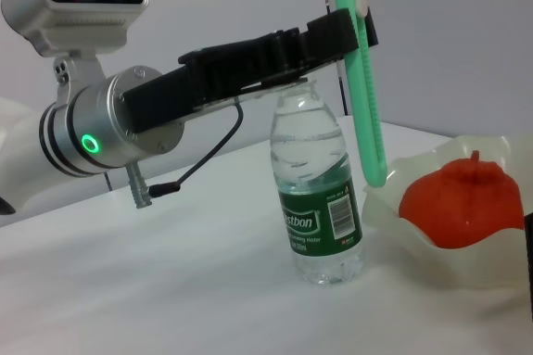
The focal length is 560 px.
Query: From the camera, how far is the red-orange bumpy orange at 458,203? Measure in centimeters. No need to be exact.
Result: 43 cm
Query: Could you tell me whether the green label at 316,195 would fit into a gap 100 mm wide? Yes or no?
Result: yes
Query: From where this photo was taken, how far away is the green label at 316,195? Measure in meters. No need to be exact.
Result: 0.42 m
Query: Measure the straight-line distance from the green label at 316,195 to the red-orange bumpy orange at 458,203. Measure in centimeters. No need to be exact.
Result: 11 cm
